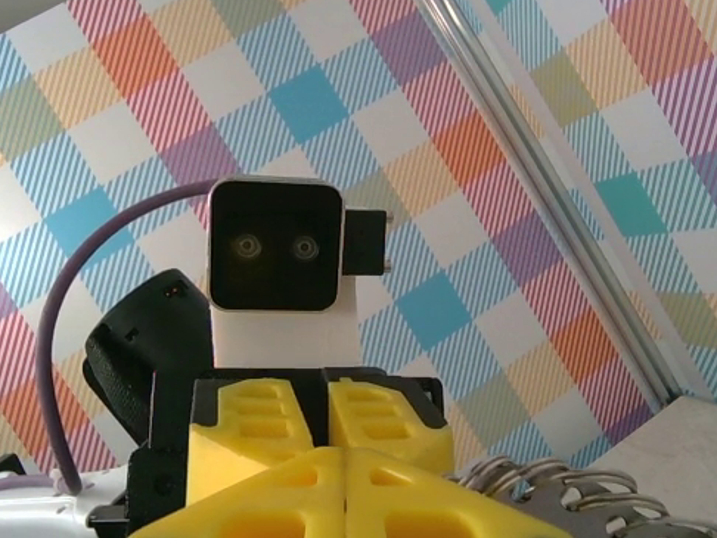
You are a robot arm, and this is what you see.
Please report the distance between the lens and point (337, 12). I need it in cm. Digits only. 83.8
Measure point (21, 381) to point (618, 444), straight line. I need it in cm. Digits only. 83.0
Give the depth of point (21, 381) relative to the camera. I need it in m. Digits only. 0.751
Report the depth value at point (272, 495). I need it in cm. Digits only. 7.4
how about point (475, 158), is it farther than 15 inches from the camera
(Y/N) Y.
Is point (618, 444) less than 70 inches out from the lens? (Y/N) Y.
